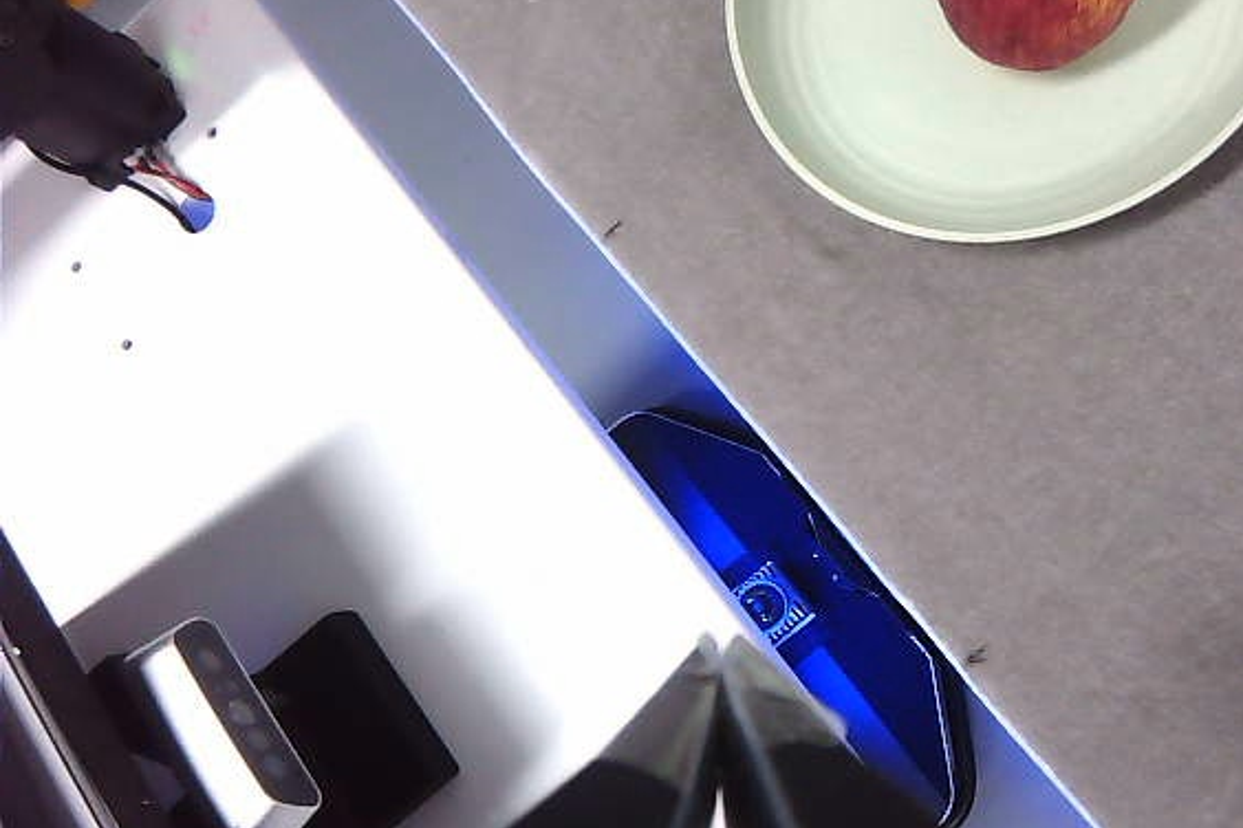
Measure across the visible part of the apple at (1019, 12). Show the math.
Physical span ≈ 6.0 cm
Edges: (944, 12), (1127, 12)
Span in pixels = 1127 - 944 = 183 px
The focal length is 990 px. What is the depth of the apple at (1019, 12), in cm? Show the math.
Depth = focal length × physical span / span in pixels = 990 × 6.0 / 183 = 32.5 cm
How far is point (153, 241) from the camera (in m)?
0.45
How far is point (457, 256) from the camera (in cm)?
41.4
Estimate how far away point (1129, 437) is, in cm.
34.9
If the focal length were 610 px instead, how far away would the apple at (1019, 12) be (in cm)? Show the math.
Depth = focal length × physical span / span in pixels = 610 × 6.0 / 183 = 20.0 cm
